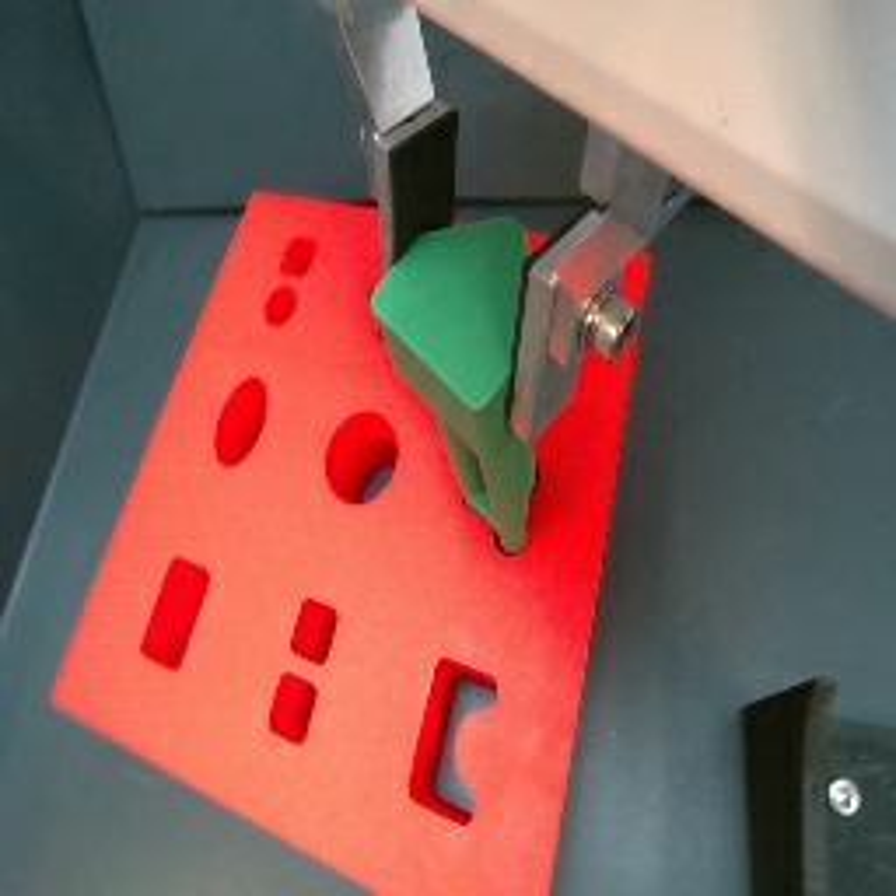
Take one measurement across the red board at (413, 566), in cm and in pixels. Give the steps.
Physical size ~ 23.4 cm
Endpoints: (144, 459), (589, 637)
Apparent size = sqrt((589 - 144)**2 + (637 - 459)**2) = 479 px
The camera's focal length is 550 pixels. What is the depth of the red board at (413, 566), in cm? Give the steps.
Distance = focal length * physical size / apparent size = 550 * 23.4 / 479 = 26.9 cm
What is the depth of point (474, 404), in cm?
13.2
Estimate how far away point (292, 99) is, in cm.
36.3
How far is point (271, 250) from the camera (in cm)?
31.9
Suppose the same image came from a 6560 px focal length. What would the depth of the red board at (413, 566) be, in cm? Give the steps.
Distance = focal length * physical size / apparent size = 6560 * 23.4 / 479 = 320.5 cm
